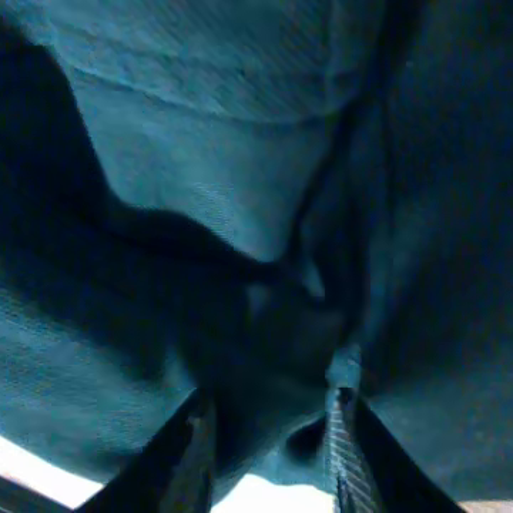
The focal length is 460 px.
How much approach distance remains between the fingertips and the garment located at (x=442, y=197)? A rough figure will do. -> 2 cm.
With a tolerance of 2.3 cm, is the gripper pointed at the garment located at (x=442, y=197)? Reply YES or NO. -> NO.
